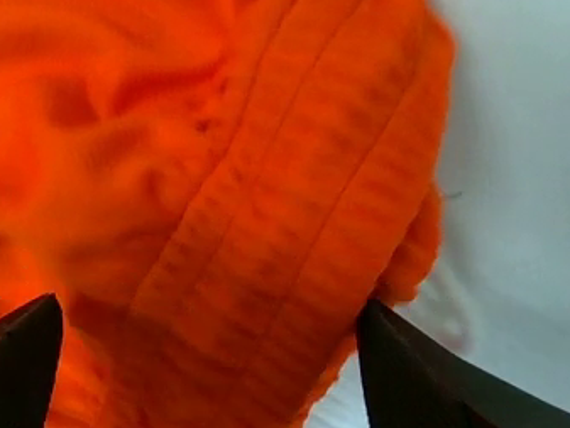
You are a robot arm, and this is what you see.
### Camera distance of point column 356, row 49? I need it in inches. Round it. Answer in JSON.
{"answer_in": 6}

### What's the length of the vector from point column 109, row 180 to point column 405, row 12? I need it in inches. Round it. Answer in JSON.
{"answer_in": 3}

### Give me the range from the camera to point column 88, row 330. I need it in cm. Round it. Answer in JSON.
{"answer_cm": 16}

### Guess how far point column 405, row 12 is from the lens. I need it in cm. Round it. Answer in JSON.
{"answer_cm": 14}

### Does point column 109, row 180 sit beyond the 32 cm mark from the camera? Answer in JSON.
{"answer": false}

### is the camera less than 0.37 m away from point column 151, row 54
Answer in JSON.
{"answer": true}

